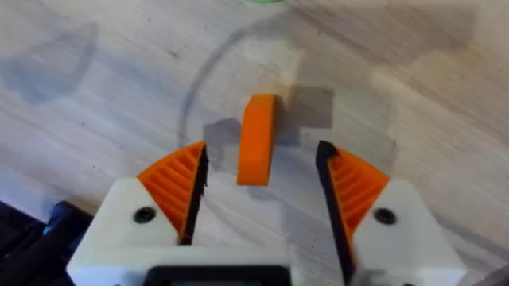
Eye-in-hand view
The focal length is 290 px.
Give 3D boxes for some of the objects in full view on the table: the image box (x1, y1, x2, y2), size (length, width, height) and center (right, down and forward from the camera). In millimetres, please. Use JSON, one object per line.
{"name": "orange block", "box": [237, 94, 276, 186], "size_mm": [43, 21, 87], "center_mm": [4, -10, 213]}

